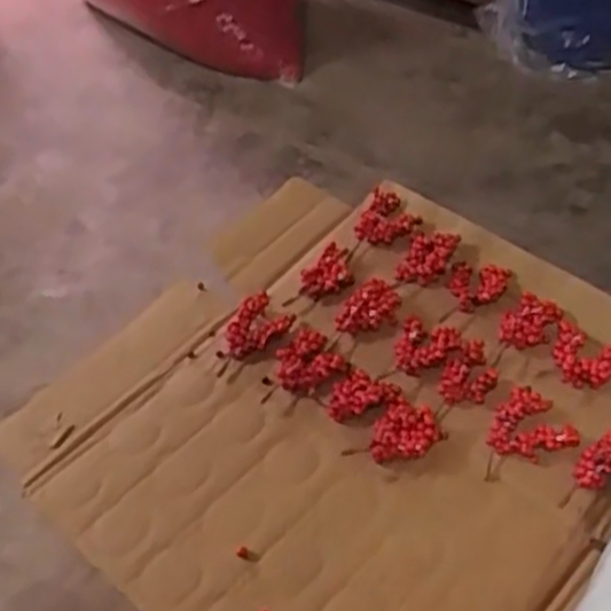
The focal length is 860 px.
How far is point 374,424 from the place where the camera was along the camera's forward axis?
726mm

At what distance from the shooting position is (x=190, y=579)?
0.67m

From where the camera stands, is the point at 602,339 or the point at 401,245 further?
the point at 401,245

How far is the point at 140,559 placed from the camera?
68.7cm

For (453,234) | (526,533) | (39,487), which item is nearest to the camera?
(526,533)

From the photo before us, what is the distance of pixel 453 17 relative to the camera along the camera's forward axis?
7.077 ft

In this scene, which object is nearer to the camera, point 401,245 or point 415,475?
point 415,475

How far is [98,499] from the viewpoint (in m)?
0.74

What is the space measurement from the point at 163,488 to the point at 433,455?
0.23 meters

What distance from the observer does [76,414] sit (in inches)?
31.77

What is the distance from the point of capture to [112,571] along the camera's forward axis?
27.04 inches

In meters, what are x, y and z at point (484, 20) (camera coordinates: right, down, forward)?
(0.416, -0.665, 1.971)

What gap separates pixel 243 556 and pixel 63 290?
1.12 meters

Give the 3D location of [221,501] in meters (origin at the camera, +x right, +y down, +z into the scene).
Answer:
(-0.068, 0.161, 0.710)

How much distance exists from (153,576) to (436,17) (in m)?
1.88

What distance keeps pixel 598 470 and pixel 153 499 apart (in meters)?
0.37

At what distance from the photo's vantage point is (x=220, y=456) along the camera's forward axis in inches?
29.42

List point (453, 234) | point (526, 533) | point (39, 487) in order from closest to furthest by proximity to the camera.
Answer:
point (526, 533) → point (39, 487) → point (453, 234)

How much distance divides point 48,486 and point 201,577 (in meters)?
0.17

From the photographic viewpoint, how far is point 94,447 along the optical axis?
2.548 feet

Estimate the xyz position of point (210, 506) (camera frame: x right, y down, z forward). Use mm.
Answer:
(-78, 165, 709)

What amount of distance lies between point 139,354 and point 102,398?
0.06 metres

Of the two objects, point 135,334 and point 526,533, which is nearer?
point 526,533
